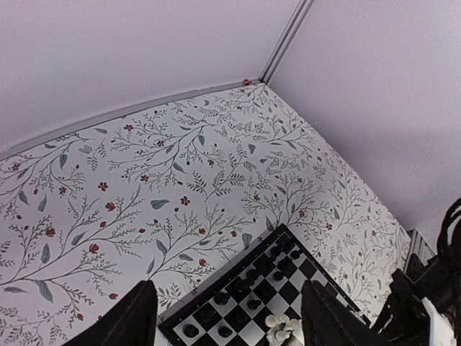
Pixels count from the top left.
> How long is a straight line from the fingertips to the floral table cloth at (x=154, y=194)? Use a full sentence.
The separation between the fingertips and the floral table cloth measures 0.329m.
